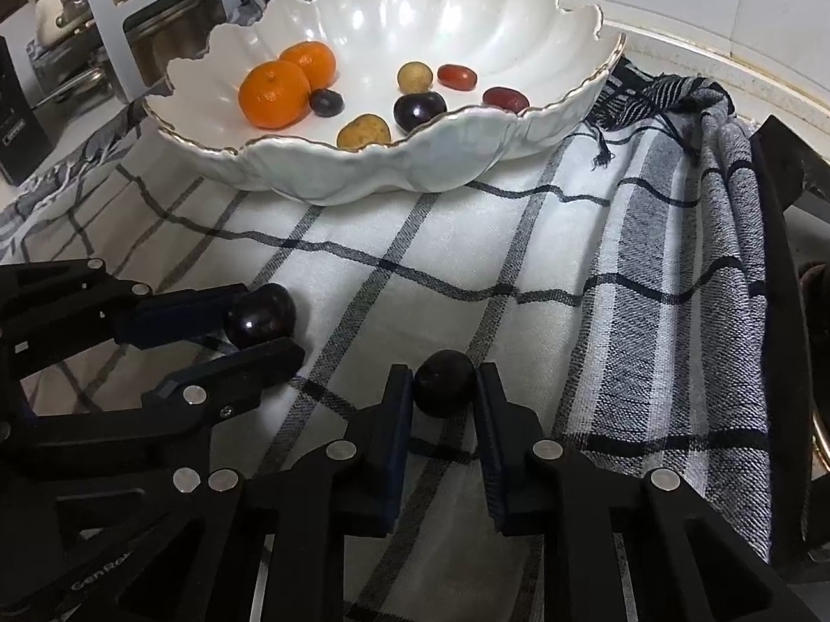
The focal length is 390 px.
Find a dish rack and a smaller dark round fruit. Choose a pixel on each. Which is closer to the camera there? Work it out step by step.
Dish rack: pixel (169, 2), depth: about 27.3 cm
Smaller dark round fruit: pixel (445, 379), depth: about 11.7 cm
Depths: 11.7 < 27.3
Answer: smaller dark round fruit
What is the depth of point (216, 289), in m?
0.13
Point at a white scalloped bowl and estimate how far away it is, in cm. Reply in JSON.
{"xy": [539, 111], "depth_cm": 13.4}
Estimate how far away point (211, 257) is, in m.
0.18
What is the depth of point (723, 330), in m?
0.10
